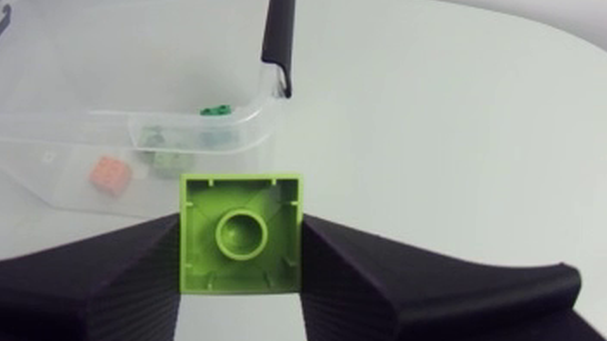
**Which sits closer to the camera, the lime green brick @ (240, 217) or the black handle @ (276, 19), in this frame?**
The nearer one is the lime green brick.

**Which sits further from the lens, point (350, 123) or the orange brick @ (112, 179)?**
point (350, 123)

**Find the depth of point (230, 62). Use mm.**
Its depth is about 356 millimeters.

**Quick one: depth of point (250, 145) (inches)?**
Looks like 7.4 inches.

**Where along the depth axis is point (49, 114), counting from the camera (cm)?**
Somewhere near 18.4 centimeters.

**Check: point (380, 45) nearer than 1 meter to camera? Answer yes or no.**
yes

